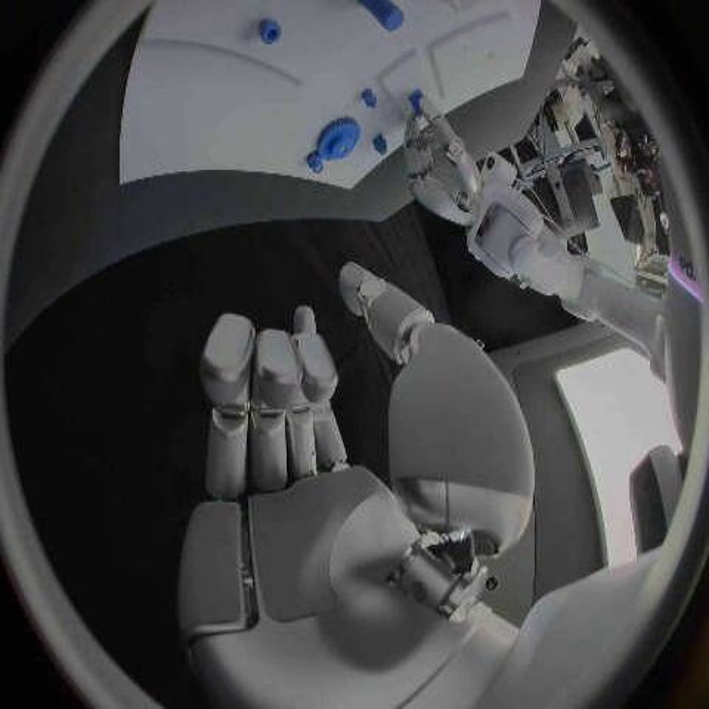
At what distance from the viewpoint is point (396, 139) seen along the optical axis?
266mm

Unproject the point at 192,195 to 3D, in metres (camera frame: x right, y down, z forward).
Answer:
(-0.185, -0.150, 0.163)

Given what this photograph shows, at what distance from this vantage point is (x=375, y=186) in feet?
1.45

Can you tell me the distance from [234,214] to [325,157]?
0.16m

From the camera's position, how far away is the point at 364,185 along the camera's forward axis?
408 mm

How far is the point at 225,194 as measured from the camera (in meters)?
0.20

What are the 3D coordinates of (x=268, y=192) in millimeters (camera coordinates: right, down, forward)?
(-126, -202, 258)

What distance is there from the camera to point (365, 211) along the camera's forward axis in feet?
1.96

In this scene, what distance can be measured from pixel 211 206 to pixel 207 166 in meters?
0.07

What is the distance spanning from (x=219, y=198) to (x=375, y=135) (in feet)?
0.80

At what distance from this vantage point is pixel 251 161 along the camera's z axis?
0.18 meters

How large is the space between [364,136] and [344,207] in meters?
0.26

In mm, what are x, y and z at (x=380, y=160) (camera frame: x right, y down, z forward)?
(61, -303, 316)

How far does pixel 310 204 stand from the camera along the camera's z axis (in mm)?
371

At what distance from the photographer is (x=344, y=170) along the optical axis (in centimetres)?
30.5

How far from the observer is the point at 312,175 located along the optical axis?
27.1 cm

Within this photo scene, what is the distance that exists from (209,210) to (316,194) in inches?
8.40
